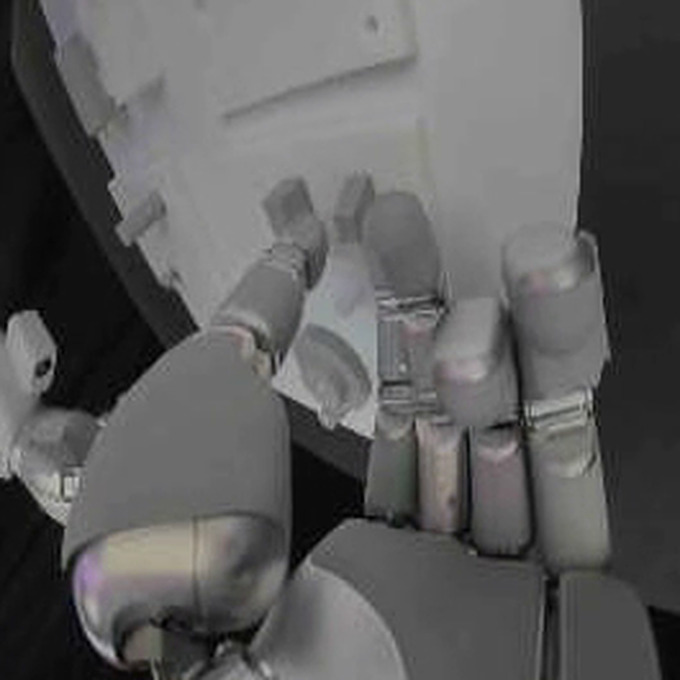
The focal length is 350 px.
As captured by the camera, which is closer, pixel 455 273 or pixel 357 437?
pixel 455 273

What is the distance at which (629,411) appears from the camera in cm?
13.4

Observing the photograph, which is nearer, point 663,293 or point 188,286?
point 663,293

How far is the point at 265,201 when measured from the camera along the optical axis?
143mm

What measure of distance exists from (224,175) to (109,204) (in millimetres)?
336

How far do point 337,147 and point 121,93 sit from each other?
161 mm

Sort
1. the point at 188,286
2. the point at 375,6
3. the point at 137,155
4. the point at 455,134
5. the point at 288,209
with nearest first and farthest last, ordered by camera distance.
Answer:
the point at 375,6, the point at 455,134, the point at 288,209, the point at 137,155, the point at 188,286

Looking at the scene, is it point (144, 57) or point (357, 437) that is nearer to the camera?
point (144, 57)

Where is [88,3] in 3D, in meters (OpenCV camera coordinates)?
(-0.169, -0.174, 0.154)

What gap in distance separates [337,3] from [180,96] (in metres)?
0.124

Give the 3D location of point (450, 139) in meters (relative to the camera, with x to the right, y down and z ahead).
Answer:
(0.037, -0.055, 0.109)

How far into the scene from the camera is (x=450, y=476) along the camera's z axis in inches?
3.54

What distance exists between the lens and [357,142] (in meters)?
0.120

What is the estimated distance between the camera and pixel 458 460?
90 millimetres

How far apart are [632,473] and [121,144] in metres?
0.419

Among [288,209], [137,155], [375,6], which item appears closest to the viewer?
[375,6]

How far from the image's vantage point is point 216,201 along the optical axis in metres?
0.204

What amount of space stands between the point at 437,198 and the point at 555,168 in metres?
0.045

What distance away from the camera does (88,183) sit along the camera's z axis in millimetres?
415

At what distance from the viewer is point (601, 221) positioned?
98 mm

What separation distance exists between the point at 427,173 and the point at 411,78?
2.7 centimetres

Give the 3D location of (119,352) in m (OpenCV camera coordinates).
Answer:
(-0.812, 0.042, 1.154)

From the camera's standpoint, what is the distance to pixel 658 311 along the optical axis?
100mm
